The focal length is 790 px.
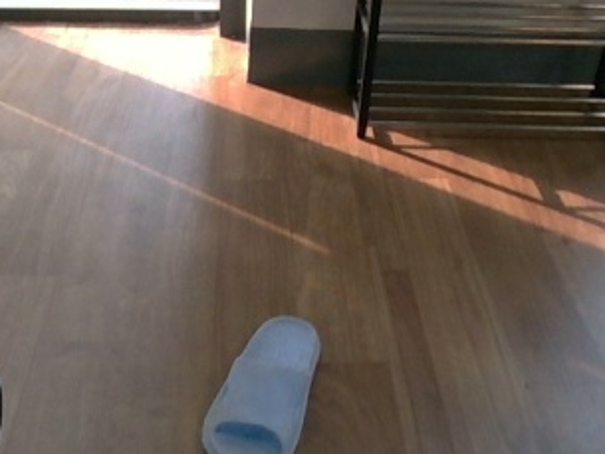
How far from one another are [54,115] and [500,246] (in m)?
0.701

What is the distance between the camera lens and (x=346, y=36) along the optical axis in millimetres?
1346

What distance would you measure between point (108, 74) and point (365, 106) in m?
0.463

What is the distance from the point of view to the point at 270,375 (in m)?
0.755

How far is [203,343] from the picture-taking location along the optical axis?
0.811m

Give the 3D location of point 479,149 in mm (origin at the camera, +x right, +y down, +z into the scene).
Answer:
(260, -115, 1197)

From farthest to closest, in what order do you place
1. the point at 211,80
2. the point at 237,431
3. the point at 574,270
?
the point at 211,80
the point at 574,270
the point at 237,431

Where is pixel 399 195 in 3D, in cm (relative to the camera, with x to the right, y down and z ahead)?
(12.8, -4.3, 107.0)

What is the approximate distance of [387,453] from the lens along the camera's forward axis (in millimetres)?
720

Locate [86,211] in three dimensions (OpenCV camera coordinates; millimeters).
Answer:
(-277, -20, 997)

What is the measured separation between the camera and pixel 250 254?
37.03 inches

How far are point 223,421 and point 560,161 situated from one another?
0.700 m

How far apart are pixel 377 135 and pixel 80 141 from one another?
44.8cm

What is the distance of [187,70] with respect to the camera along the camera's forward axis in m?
1.403

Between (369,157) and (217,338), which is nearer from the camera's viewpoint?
(217,338)

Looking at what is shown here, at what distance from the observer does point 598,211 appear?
107.3 centimetres

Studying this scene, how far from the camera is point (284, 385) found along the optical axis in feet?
2.450

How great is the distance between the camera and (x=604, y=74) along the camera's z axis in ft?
4.581

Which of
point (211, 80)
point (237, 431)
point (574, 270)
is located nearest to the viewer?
point (237, 431)

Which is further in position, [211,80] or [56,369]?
[211,80]

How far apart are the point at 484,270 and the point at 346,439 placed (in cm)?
31.1

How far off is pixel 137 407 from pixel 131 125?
22.91 inches
